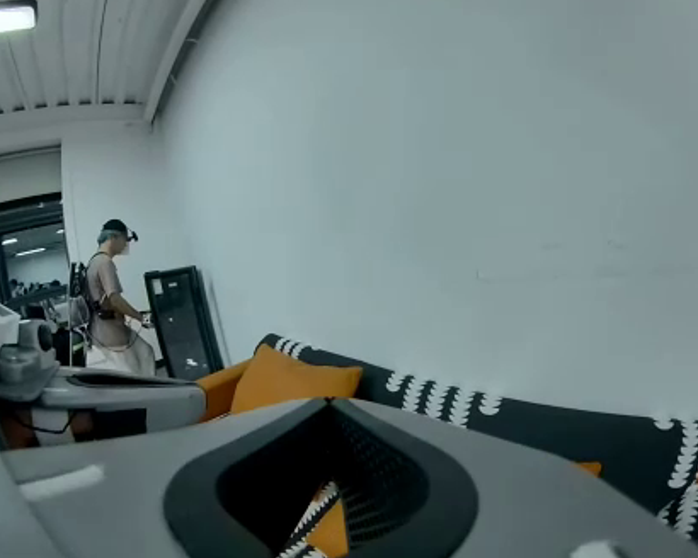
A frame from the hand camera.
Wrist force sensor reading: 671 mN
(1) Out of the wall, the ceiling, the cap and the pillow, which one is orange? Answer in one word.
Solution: Pillow
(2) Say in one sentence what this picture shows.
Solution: A person in a cap stands near a pale wall, with an orange pillow on dark patterned fabric and grey robot parts in the foreground.
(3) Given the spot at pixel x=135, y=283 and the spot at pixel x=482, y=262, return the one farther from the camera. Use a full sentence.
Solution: As for the spot at pixel x=135, y=283 and the spot at pixel x=482, y=262, the farther away is the spot at pixel x=135, y=283.
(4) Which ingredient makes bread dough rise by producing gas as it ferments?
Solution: Yeast
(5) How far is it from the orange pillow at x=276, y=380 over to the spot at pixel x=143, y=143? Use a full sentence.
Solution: Between the orange pillow at x=276, y=380 and the spot at pixel x=143, y=143, the distance is 10.0 feet.
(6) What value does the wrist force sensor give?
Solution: The wrist force sensor reads 671 mN.
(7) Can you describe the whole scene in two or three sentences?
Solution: This is an indoor room with a large plain wall and a white ridged ceiling with a light. On the left, a person wearing a cap and something on their back stands by a dark-framed panel leaning near the wall. Grey machine parts fill the front of the view, and behind them is a seat with an orange pillow and black fabric with a white pattern.
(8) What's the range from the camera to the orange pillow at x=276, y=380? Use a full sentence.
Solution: Along the camera's viewing axis, the orange pillow at x=276, y=380 is 2.8 feet out.
